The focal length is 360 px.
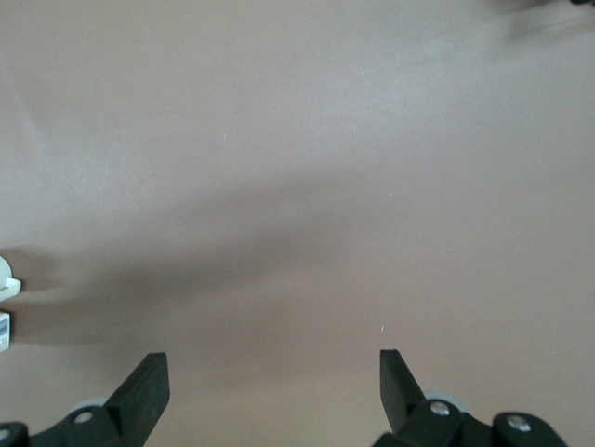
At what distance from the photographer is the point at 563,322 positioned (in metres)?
0.58

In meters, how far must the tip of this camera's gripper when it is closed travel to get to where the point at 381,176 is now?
0.42

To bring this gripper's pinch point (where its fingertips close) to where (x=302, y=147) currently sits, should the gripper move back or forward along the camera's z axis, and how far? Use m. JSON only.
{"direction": "forward", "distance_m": 0.376}

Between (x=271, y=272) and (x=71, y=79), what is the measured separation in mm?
425

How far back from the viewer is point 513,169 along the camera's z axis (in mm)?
526

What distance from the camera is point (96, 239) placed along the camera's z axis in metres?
0.60

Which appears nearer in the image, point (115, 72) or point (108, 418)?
point (108, 418)

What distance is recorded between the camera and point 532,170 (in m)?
0.53

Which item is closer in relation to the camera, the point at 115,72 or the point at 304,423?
the point at 115,72

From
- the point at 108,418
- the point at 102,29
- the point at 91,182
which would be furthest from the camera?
the point at 91,182

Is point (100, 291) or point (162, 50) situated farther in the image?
point (100, 291)

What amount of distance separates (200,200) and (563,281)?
588mm

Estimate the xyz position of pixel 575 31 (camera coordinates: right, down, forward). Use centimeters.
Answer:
(36.7, -25.8, 47.7)

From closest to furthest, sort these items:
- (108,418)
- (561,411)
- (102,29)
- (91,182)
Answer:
(108,418)
(102,29)
(91,182)
(561,411)

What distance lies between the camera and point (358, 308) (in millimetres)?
597

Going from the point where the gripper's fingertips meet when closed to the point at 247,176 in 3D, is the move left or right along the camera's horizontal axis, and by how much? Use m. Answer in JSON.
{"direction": "left", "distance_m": 0.069}

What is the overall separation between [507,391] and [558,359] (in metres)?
0.10

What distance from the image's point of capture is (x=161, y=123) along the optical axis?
0.55 meters

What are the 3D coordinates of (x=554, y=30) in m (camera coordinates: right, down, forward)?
(0.342, -0.261, 0.478)

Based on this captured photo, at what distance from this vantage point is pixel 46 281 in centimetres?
62.3

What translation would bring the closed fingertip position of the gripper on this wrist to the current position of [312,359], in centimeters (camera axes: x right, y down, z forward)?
(3.4, 17.5, 46.2)

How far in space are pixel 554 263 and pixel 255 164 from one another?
1.606 feet

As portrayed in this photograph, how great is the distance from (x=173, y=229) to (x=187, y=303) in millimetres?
131

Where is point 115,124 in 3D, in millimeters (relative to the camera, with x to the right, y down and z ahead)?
(-283, -155, 550)

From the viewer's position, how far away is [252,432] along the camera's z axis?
67.3cm

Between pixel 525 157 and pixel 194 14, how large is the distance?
51.9cm

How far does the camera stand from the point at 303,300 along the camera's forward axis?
0.60 m
